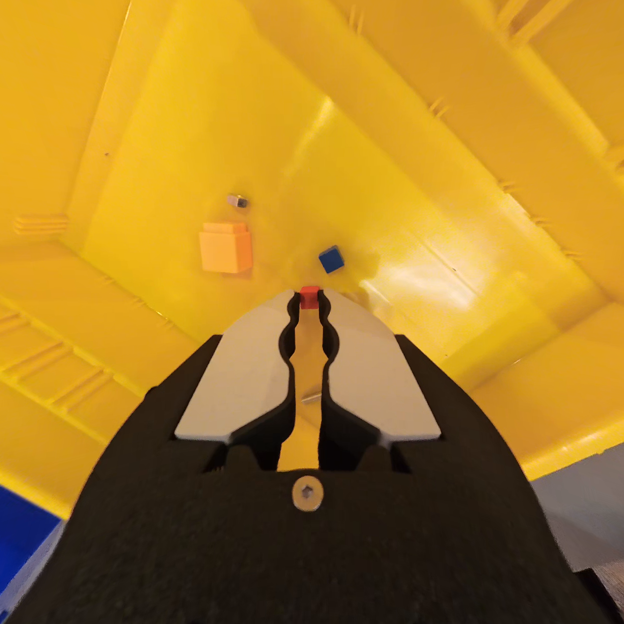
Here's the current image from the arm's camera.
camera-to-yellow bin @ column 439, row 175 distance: 12 centimeters.
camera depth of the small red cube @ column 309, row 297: 14 centimeters.
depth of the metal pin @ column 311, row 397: 18 centimeters.
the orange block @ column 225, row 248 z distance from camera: 13 centimeters.
